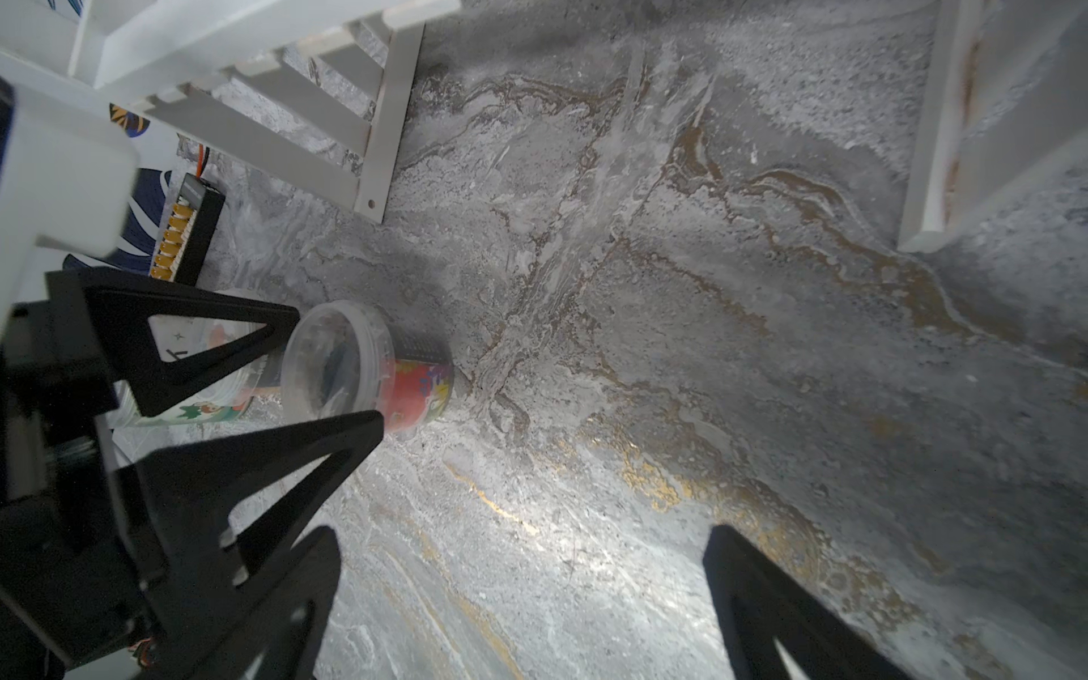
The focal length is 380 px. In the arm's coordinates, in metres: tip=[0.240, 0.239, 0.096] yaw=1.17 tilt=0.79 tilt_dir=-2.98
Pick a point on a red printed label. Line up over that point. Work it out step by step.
Red printed label: at (411, 394)
Spot straight below the gripper: (622, 488)
Gap right in the picture ≈ -0.102 m
Gap up in the picture ≈ 0.037 m
Picture right, in the arm's axes = (cos(yaw), sin(yaw)) = (cos(1.17), sin(1.17)) = (0.390, 0.921)
Picture up, in the arm's axes = (-sin(yaw), cos(yaw)) = (-0.921, 0.390)
Move = gap right · picture right + gap up · picture up = -0.102 · (0.390, 0.921) + 0.037 · (-0.921, 0.390) = (-0.074, -0.080) m
Goal = tip + move = (0.240, 0.239) + (-0.074, -0.080) = (0.166, 0.159) m
Distance to move = √((-0.074)² + (-0.080)²) = 0.109 m
Lined up before the move (within 0.02 m)? 0.109 ≥ 0.02, so no
